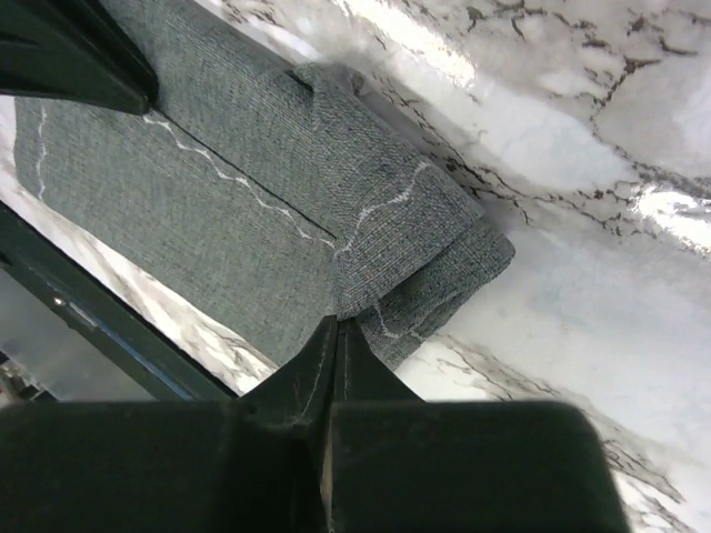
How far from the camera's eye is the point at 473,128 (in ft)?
0.438

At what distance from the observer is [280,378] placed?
0.302 ft

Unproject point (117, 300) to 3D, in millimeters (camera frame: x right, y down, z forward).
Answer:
(-207, 27, 372)

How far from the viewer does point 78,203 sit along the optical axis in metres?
0.251

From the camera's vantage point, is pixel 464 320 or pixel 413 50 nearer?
pixel 413 50

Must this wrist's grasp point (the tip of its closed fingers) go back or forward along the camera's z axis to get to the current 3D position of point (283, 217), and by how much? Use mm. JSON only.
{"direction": "forward", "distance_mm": 32}

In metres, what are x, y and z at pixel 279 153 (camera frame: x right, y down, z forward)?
(-0.029, -0.042, 0.161)

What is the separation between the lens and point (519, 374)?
182 millimetres

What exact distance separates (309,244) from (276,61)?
2.77 inches

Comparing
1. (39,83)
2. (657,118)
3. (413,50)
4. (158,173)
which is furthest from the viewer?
(158,173)

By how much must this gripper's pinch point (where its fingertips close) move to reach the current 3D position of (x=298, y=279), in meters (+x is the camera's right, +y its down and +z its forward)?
(-0.022, -0.015, 0.055)

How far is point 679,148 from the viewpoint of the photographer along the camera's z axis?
110 mm

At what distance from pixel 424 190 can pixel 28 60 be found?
0.155m

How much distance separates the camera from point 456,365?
0.199 m

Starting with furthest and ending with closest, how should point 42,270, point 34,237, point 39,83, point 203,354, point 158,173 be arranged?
point 42,270, point 34,237, point 203,354, point 158,173, point 39,83

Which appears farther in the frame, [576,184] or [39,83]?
[39,83]

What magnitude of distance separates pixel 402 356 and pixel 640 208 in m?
0.099

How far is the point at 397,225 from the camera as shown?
0.414 ft

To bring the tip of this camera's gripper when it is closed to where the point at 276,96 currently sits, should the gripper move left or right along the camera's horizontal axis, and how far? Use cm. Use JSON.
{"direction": "left", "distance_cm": 2.2}

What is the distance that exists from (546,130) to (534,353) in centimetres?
8.9

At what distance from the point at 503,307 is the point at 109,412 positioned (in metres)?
0.152

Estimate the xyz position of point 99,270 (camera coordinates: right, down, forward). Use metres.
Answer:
(-0.207, 0.001, 0.345)

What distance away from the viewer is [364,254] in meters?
0.133

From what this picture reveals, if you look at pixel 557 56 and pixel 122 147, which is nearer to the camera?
pixel 557 56

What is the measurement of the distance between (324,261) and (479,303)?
0.213 ft

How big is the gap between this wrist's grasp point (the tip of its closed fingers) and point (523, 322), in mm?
71

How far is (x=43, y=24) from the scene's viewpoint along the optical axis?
14.7cm
